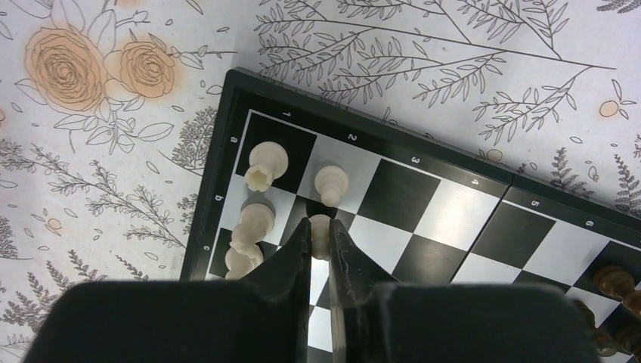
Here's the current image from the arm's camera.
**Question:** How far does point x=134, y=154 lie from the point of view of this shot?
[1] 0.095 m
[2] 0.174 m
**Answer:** [2] 0.174 m

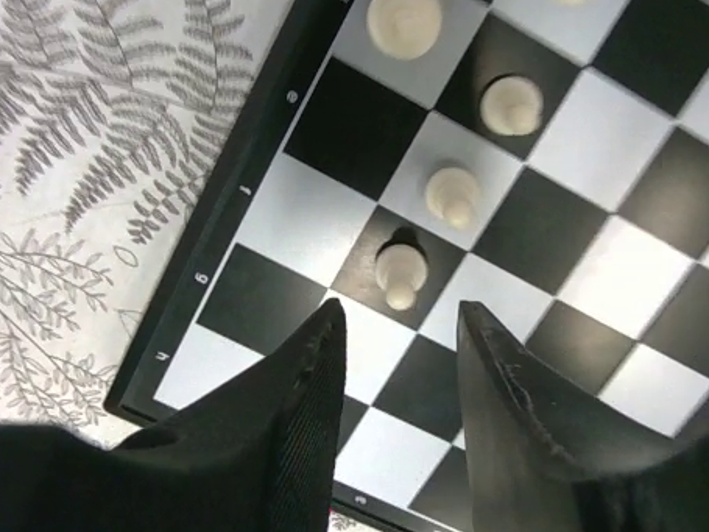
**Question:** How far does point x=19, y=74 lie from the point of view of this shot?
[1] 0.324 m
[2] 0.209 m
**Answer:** [2] 0.209 m

